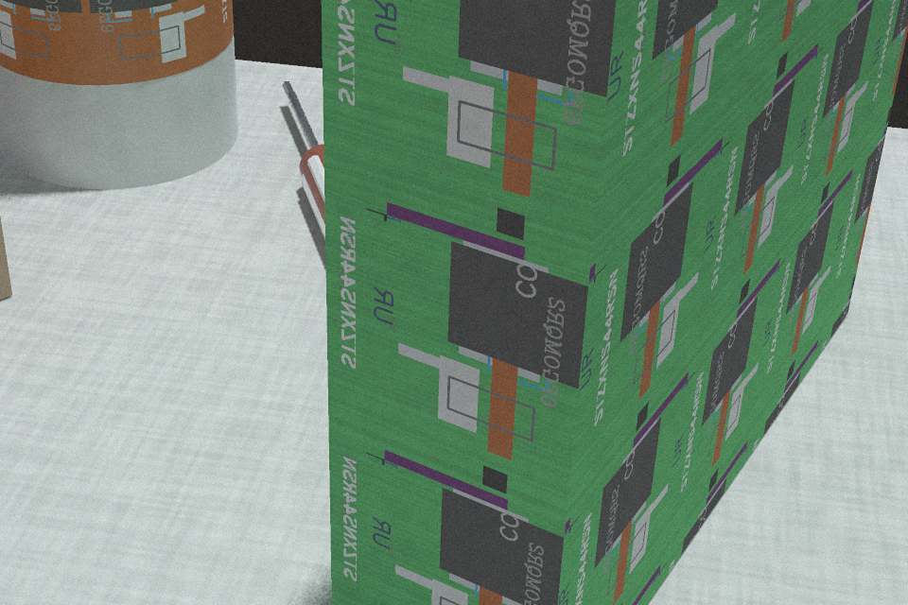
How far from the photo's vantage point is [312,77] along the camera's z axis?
608mm

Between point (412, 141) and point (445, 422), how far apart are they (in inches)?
2.32

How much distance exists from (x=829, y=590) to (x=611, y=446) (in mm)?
104

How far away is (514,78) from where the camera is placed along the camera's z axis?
243 millimetres

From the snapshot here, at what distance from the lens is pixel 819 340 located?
0.444 meters

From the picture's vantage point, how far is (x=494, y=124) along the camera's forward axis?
249 millimetres

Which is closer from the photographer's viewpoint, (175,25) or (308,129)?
(175,25)

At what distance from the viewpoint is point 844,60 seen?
1.195 feet

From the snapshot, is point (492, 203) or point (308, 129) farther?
point (308, 129)

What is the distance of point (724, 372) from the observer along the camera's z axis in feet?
1.166

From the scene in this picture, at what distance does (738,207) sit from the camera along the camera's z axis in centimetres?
32.2

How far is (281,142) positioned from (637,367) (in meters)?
0.293

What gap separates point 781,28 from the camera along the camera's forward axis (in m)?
0.309

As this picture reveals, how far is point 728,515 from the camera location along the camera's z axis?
0.389 m

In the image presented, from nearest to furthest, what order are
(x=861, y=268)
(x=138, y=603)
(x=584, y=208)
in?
1. (x=584, y=208)
2. (x=138, y=603)
3. (x=861, y=268)

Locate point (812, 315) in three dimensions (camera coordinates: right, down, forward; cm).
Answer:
(10.2, 0.4, 42.5)

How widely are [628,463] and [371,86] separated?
100mm

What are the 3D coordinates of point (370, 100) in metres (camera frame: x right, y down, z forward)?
(-0.015, -0.035, 0.261)

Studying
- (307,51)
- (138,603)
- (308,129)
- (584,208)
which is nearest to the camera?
(584,208)

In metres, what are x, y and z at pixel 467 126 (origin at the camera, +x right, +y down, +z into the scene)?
(0.002, -0.030, 0.252)

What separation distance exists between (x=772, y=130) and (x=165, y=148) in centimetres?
26.1

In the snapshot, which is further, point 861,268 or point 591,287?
point 861,268
